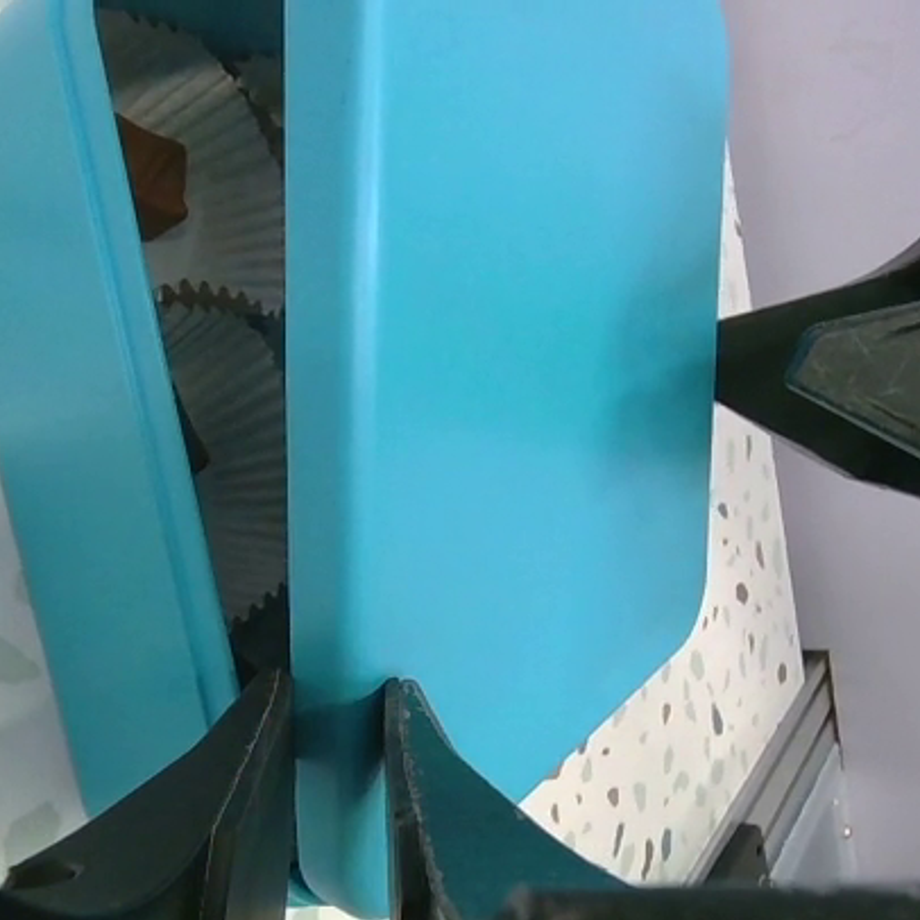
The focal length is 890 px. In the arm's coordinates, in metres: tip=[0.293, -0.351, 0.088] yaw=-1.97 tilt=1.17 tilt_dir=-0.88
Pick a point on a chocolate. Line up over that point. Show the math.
Chocolate: pixel (152, 157)
Going straight down, the gripper lands at: (337, 696)
Error right in the picture ≈ -0.001 m
Error up in the picture ≈ 0.119 m
Picture right, in the arm's axes = (cos(yaw), sin(yaw)) = (cos(-1.97), sin(-1.97)) = (-0.389, -0.921)
Picture up, in the arm's axes = (-sin(yaw), cos(yaw)) = (0.921, -0.389)
Move = error right × picture right + error up × picture up = -0.001 × (-0.389, -0.921) + 0.119 × (0.921, -0.389) = (0.110, -0.045) m
Goal = tip + move = (0.293, -0.351) + (0.110, -0.045) = (0.403, -0.396) m
Distance to move = √(0.110² + (-0.045)²) = 0.119 m
Lined up already (within 0.02 m)? 0.119 ≥ 0.02, so no
